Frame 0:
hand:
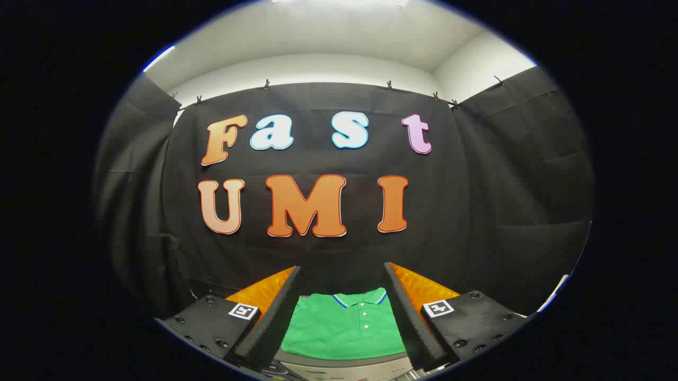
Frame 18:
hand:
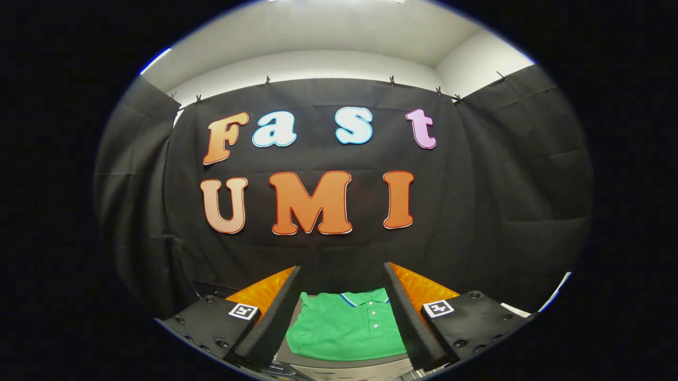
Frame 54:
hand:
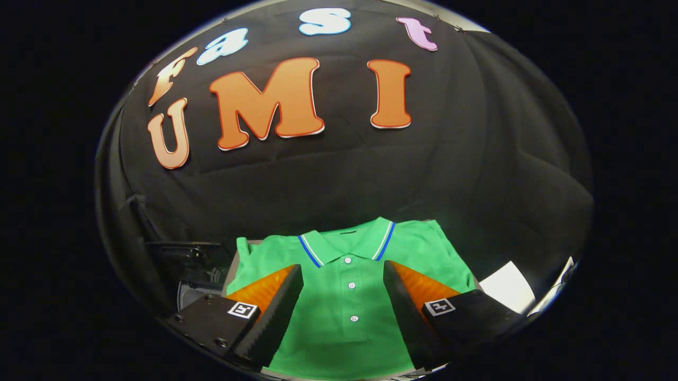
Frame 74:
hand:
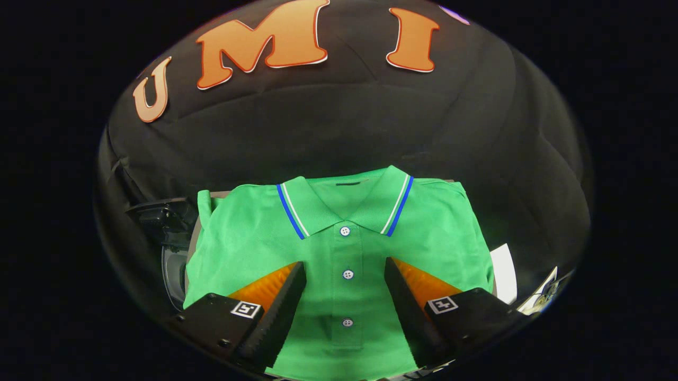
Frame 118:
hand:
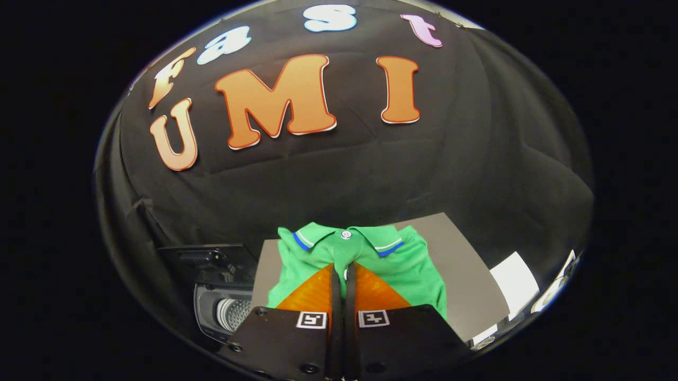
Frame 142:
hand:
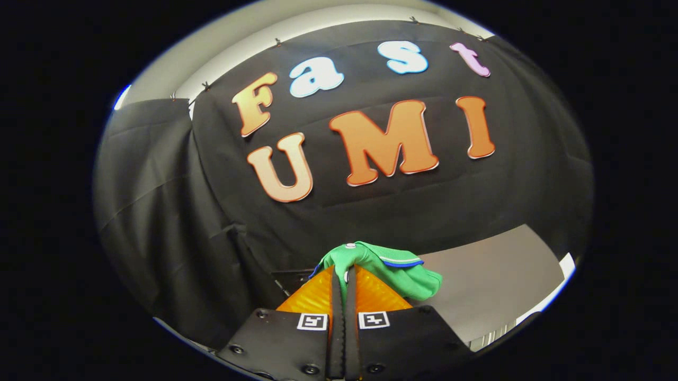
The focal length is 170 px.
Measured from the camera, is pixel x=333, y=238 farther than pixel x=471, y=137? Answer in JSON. {"answer": true}
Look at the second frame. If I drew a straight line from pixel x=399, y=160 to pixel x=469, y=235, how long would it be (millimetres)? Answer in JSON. {"answer_mm": 738}
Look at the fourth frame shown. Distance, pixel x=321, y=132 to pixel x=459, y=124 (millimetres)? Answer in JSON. {"answer_mm": 549}
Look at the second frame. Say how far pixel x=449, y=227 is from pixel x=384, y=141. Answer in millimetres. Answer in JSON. {"answer_mm": 674}
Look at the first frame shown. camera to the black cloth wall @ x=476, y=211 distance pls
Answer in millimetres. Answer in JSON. {"answer_mm": 832}
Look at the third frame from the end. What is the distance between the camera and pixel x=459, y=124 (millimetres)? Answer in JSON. {"answer_mm": 510}
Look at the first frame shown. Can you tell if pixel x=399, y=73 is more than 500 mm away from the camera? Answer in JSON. {"answer": true}
